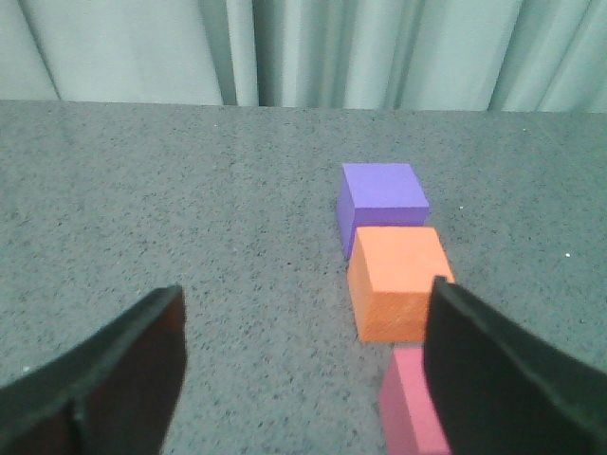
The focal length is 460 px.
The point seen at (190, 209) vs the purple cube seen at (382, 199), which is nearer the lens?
The purple cube
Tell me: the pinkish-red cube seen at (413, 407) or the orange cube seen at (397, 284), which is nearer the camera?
The pinkish-red cube
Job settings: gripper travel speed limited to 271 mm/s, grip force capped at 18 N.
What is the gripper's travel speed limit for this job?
271 mm/s
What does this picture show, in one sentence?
It shows a gripper's view of three colourful blocks lined up on a speckled grey surface.
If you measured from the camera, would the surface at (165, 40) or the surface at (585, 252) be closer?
The surface at (585, 252)
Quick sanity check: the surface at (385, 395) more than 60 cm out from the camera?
No
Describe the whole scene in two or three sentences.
A purple, an orange and a pinkish-red block sit in a rough line on a grey speckled surface, to the right of centre. Two blurry dark gripper fingers reach in from the lower left and lower right. Behind the surface is a pale, greenish-grey backdrop with vertical folds or panels.
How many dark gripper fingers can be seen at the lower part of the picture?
Two
